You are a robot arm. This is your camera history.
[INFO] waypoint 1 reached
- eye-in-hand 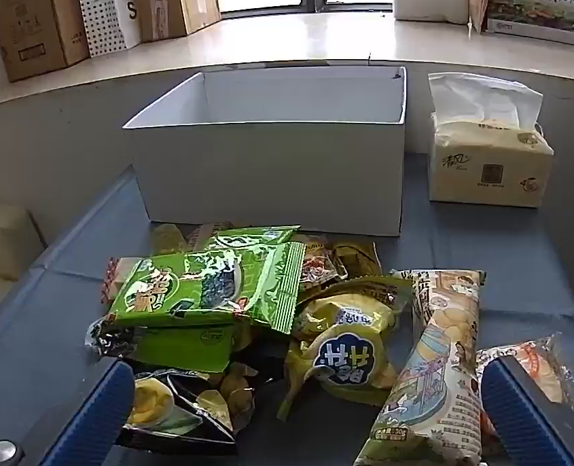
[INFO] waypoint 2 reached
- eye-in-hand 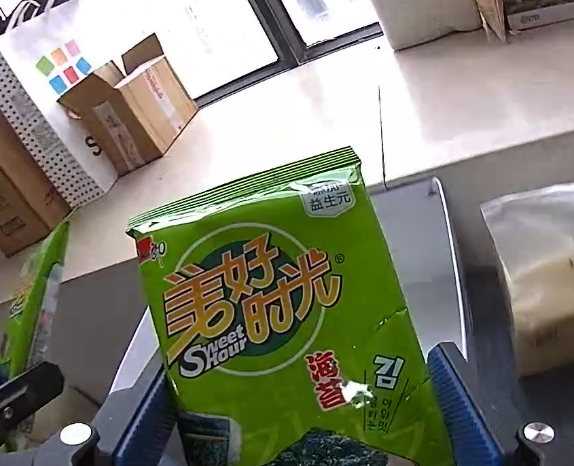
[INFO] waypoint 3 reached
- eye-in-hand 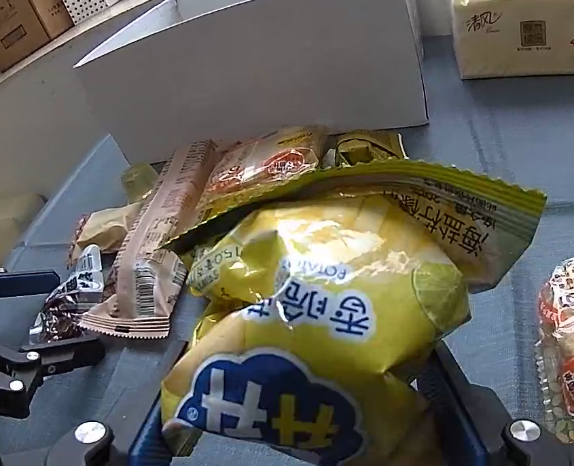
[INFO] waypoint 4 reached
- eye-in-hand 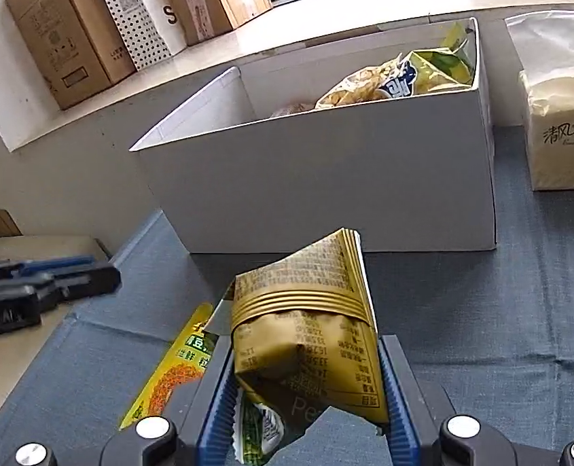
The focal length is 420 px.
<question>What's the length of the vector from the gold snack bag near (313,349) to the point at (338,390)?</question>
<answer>About 1.2 centimetres, straight-line.</answer>
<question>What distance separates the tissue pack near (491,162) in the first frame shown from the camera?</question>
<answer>40.2 centimetres or so.</answer>
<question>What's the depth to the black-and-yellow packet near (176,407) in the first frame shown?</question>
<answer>Its depth is about 21.6 centimetres.</answer>
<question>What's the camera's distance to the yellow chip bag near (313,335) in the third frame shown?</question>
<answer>Close to 7.2 centimetres.</answer>
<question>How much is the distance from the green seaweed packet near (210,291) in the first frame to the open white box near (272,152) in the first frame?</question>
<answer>They're about 16.7 centimetres apart.</answer>
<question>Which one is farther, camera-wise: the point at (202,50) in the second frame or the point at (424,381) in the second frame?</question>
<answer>The farther one is the point at (202,50) in the second frame.</answer>
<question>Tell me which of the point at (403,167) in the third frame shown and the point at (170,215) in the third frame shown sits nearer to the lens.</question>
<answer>the point at (403,167) in the third frame shown</answer>
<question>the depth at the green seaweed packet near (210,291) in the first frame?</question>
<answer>About 27.1 centimetres.</answer>
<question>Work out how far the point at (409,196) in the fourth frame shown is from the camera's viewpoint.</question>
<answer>Maybe 27.0 centimetres.</answer>
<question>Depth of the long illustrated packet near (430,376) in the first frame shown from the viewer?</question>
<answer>Maybe 21.3 centimetres.</answer>
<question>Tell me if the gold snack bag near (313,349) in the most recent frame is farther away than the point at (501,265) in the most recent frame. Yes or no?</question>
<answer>no</answer>
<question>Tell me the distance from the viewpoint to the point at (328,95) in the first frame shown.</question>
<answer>The point at (328,95) in the first frame shown sits about 53.9 centimetres away.</answer>
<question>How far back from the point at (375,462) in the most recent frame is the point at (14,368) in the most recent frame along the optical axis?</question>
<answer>60.6 centimetres.</answer>
